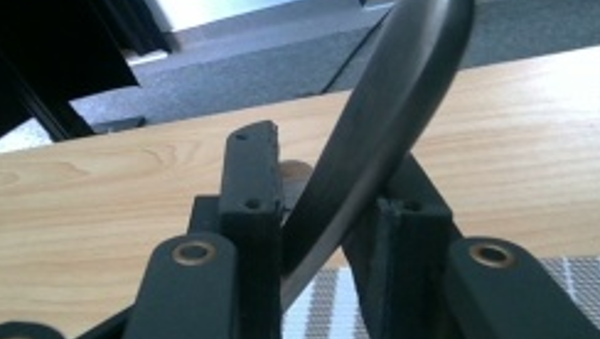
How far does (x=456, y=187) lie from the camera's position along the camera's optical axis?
0.269 m

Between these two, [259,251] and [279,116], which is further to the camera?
[279,116]

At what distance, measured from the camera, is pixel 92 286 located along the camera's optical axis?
1.038 feet

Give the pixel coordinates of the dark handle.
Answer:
(397, 77)

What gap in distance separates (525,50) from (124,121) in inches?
48.14

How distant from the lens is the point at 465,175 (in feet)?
0.896

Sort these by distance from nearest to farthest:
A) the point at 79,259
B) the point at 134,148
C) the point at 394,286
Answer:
the point at 394,286, the point at 79,259, the point at 134,148

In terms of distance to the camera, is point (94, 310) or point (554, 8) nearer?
point (94, 310)

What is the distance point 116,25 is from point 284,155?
1.761m

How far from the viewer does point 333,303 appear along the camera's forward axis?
250mm

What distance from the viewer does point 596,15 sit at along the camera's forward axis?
1.255 metres

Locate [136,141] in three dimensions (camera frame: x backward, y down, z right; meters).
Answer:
(-0.413, -0.022, -0.129)

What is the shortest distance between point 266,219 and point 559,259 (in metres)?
0.186

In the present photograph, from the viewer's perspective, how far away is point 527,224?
0.242 metres

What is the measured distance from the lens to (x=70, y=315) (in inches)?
12.04

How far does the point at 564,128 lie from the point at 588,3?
122.7 cm

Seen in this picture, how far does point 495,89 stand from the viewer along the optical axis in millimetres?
308

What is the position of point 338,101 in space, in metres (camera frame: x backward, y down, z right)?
(-0.352, -0.045, 0.024)
